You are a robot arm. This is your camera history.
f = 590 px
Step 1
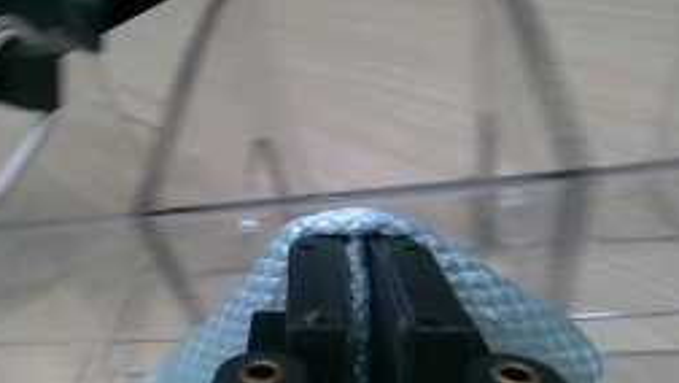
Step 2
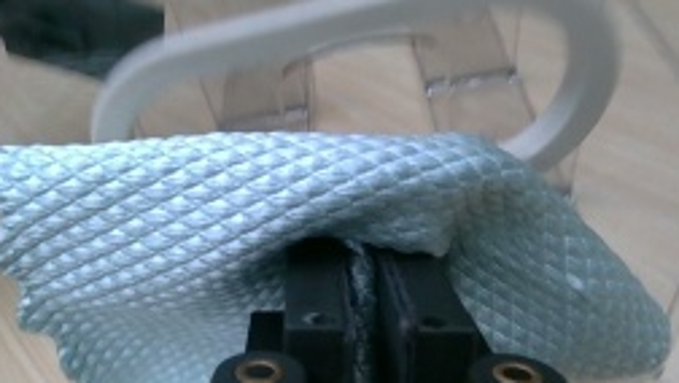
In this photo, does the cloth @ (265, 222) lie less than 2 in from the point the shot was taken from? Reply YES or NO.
NO.

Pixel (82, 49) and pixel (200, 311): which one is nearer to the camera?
Pixel (200, 311).

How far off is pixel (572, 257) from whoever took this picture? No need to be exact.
4 in.

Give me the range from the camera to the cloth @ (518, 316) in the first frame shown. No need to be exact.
4 in.

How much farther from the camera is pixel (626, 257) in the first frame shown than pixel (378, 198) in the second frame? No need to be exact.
6 in.

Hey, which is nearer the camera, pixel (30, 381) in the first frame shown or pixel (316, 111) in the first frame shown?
Pixel (30, 381) in the first frame shown.

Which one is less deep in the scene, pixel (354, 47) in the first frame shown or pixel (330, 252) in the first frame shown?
Pixel (330, 252) in the first frame shown.

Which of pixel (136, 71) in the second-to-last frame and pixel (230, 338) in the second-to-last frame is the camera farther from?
Pixel (136, 71) in the second-to-last frame.

